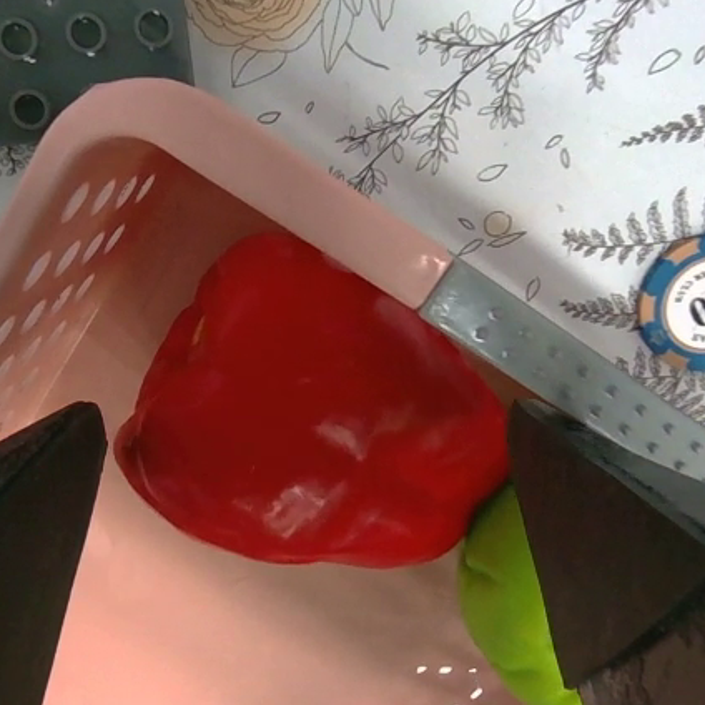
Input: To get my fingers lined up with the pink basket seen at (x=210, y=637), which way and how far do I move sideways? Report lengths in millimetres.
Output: left: 31 millimetres
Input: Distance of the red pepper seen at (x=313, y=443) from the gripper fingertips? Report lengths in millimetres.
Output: 7 millimetres
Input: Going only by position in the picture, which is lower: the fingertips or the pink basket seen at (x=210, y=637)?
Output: the pink basket seen at (x=210, y=637)
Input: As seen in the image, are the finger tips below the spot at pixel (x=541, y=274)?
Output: yes
